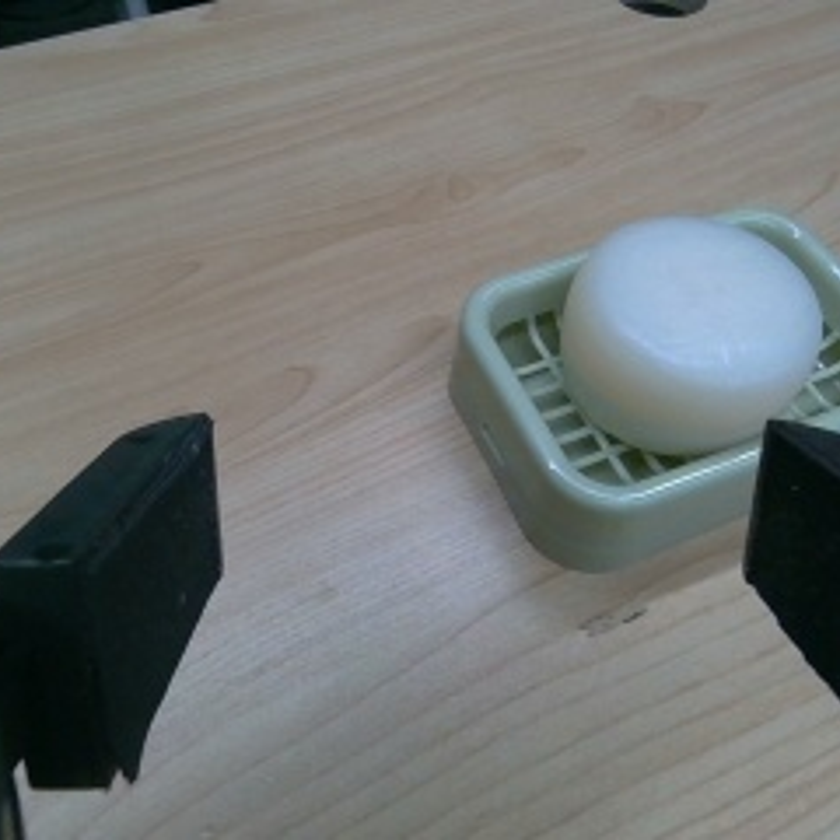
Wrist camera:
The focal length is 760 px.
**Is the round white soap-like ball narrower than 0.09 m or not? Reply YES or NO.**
YES

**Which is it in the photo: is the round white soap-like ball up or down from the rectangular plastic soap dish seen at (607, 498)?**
up

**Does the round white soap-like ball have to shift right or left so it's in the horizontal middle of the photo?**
left

